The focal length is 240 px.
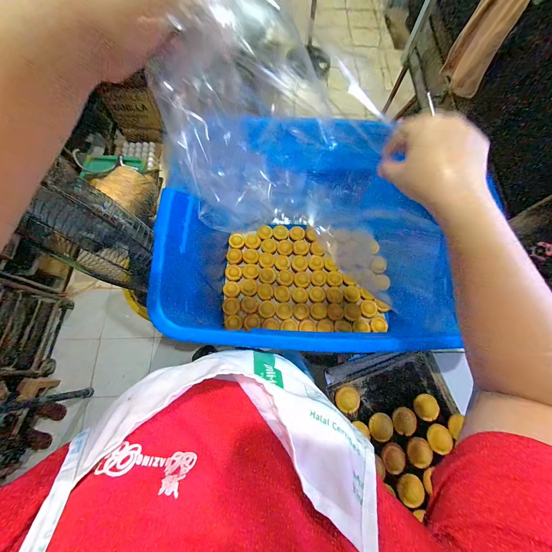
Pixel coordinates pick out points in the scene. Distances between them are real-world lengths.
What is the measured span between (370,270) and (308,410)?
77.5 cm

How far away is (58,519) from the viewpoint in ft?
0.49

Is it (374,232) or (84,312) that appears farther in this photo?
(84,312)

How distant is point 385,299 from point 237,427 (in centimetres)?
80.3

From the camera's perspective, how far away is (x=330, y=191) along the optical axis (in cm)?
91.4

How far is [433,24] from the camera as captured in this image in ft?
3.55

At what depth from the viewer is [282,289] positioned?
2.952 ft

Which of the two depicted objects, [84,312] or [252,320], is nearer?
[252,320]

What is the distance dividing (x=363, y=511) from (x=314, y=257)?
2.639 feet

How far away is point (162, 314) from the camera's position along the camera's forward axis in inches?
17.43

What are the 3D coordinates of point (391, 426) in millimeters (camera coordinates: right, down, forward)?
(298, 388, 620)

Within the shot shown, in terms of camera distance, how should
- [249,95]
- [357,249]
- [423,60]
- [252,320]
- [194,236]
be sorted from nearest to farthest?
[194,236], [249,95], [252,320], [357,249], [423,60]

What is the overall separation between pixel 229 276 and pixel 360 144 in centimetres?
65.0

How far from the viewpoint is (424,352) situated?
0.68 m

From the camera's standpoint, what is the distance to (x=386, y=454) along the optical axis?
0.60 metres

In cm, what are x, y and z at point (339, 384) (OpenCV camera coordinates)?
(17.5, 29.9, 66.2)

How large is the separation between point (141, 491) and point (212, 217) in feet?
2.22

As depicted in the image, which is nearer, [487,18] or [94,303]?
[487,18]

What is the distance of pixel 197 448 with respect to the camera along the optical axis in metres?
0.21

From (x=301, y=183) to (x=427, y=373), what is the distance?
729mm

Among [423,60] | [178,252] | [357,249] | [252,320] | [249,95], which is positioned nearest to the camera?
[178,252]

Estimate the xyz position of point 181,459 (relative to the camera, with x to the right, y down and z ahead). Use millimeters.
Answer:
(-77, 149, 195)

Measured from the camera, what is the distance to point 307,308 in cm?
87.9
